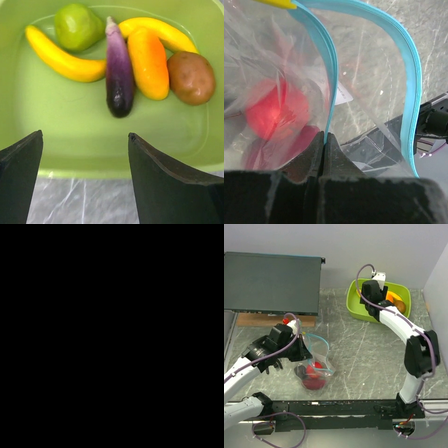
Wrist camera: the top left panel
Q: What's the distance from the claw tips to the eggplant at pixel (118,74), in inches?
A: roughly 6.9 inches
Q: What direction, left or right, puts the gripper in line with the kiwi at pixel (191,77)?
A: Right, I think.
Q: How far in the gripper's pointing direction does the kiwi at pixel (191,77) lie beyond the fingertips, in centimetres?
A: Estimated 15.0 centimetres.
